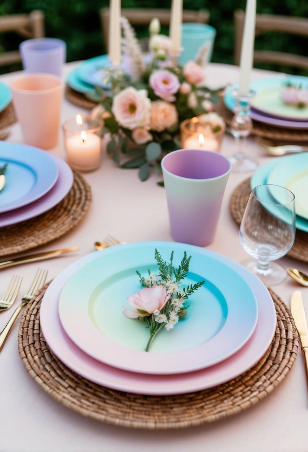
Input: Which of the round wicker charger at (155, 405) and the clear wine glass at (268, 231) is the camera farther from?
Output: the clear wine glass
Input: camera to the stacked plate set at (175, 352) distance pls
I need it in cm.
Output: 79.0 cm
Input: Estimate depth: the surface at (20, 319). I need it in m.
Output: 0.864 m
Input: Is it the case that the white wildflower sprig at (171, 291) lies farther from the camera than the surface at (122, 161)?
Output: no
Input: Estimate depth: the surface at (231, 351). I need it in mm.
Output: 769 mm
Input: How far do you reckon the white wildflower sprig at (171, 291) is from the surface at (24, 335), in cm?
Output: 17.7 cm
